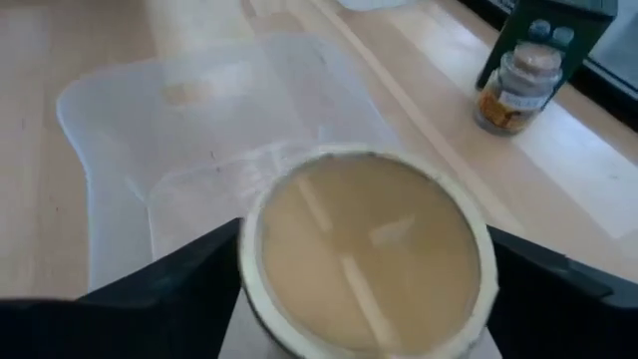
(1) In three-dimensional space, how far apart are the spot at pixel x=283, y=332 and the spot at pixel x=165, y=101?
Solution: about 25.5 centimeters
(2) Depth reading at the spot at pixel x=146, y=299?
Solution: about 5.8 centimeters
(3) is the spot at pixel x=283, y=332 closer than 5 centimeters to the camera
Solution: no
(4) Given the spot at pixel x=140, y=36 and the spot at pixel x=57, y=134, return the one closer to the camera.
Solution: the spot at pixel x=57, y=134
